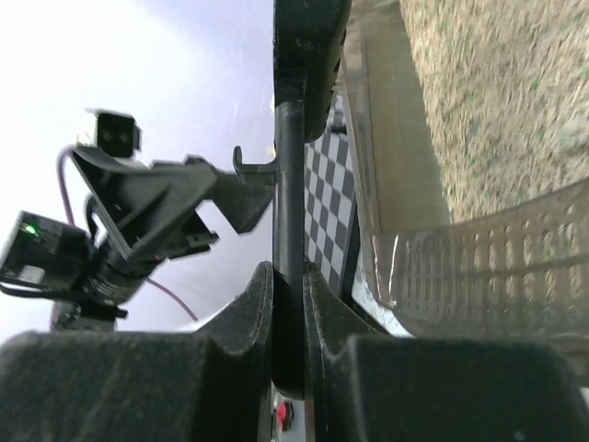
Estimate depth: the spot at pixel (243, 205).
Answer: Close to 33.7 cm.
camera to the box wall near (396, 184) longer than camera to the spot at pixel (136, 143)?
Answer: No.
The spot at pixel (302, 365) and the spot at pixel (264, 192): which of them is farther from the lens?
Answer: The spot at pixel (264, 192) is more distant.
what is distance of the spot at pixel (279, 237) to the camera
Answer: 13.3 cm.
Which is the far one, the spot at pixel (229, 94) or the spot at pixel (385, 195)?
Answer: The spot at pixel (229, 94).
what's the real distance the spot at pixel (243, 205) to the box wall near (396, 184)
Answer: Roughly 13.8 cm.
